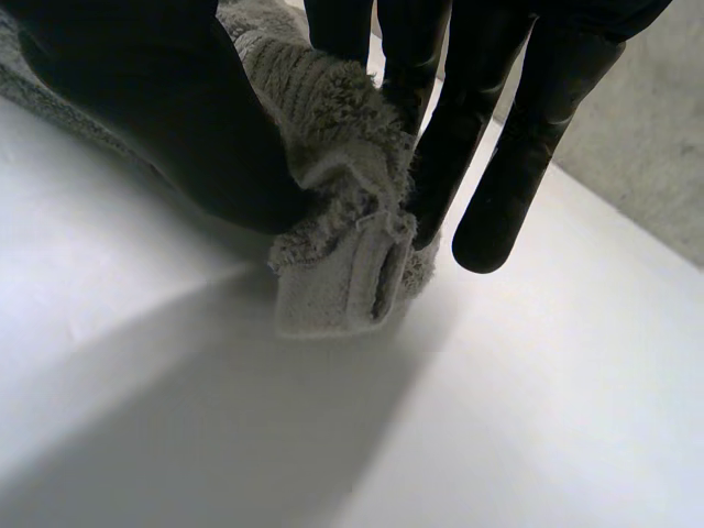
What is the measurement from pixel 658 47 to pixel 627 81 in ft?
0.149

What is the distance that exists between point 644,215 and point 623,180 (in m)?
0.056

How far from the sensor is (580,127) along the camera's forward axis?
0.600 meters

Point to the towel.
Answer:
[340, 265]

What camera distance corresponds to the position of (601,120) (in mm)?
584

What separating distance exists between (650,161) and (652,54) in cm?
13.2

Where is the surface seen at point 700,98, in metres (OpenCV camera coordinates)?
(0.430, -0.198, 0.524)

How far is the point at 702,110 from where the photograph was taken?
527mm

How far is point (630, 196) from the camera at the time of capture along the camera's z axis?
596mm

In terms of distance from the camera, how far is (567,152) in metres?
0.618

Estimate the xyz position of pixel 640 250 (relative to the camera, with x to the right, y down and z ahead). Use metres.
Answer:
(0.358, -0.012, 0.525)

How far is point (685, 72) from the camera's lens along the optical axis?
1.718 feet

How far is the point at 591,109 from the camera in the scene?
58.6 centimetres

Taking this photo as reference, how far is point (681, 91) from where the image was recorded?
1.744 feet

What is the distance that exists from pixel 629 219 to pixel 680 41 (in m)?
0.224
